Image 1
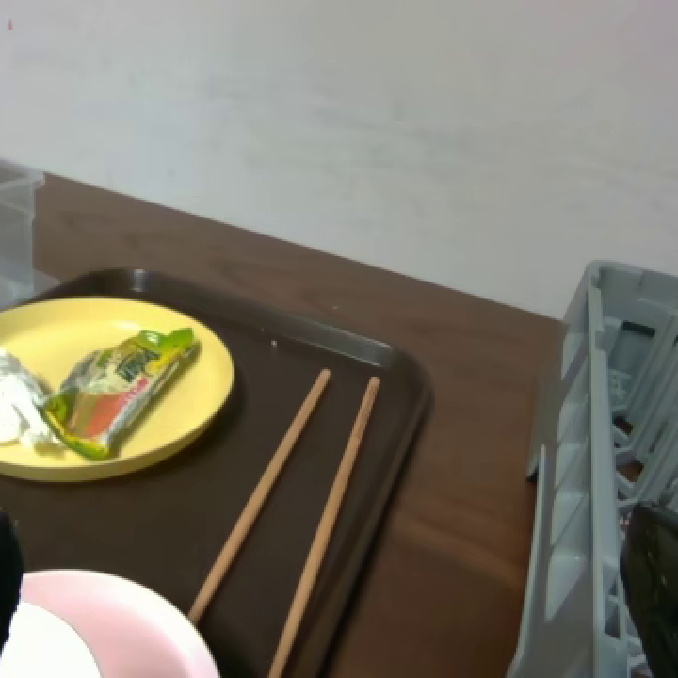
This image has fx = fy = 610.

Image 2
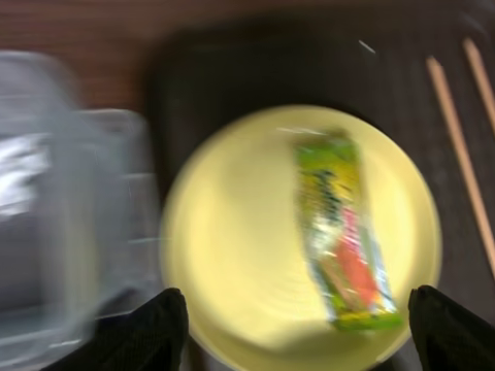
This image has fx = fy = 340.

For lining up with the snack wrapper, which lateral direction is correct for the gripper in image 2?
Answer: right
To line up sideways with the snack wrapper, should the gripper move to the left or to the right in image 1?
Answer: left
